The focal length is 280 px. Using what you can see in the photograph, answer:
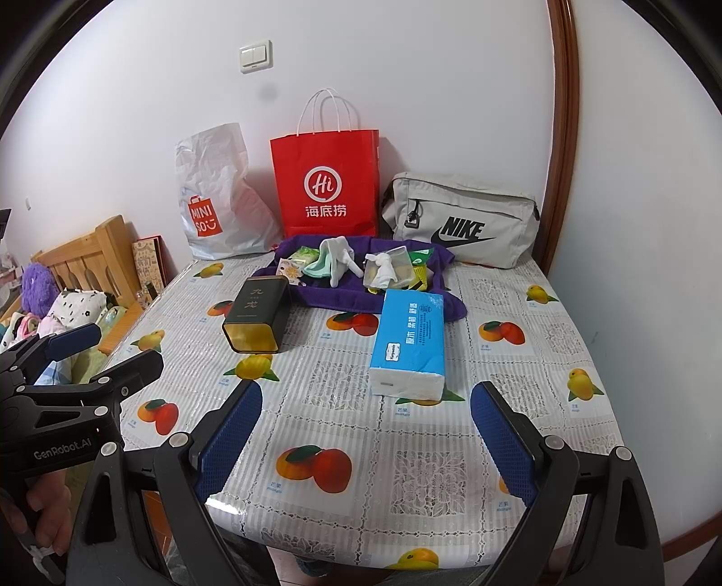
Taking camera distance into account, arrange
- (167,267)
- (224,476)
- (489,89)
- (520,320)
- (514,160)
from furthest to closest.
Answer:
1. (167,267)
2. (514,160)
3. (489,89)
4. (520,320)
5. (224,476)

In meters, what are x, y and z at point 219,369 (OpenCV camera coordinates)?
(-0.221, 0.095, 0.368)

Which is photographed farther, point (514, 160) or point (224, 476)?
point (514, 160)

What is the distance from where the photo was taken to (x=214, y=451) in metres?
0.067

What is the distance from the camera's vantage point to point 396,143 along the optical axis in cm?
60.7

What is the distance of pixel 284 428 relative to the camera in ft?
0.988

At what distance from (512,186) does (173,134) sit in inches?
39.74

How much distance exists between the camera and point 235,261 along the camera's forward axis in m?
0.624

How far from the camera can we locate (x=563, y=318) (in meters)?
0.441

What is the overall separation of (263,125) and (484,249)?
2.089 feet

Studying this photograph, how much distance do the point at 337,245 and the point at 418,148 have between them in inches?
13.77

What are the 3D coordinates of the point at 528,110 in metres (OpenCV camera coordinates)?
(0.421, -0.513, 0.499)

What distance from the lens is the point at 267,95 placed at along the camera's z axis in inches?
20.85

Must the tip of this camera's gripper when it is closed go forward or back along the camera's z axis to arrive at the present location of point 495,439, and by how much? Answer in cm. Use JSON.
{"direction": "back", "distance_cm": 4.1}

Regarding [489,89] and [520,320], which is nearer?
[520,320]

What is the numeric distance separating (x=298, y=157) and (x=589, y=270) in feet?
2.409

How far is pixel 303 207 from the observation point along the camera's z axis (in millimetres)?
608

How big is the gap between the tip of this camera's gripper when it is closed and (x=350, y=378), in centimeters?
24.3

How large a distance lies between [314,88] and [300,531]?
82.9cm

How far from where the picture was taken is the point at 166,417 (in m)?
0.294

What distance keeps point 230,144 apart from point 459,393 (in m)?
0.625

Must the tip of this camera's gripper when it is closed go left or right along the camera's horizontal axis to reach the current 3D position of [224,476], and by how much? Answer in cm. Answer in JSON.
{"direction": "left", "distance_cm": 4.7}

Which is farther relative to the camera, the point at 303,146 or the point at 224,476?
the point at 303,146

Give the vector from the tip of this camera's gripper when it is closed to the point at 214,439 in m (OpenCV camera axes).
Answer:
(-0.048, 0.004, -0.060)

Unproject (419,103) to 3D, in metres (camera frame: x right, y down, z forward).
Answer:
(0.129, -0.492, 0.537)

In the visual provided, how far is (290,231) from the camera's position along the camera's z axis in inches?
25.67

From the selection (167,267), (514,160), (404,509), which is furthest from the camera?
(167,267)
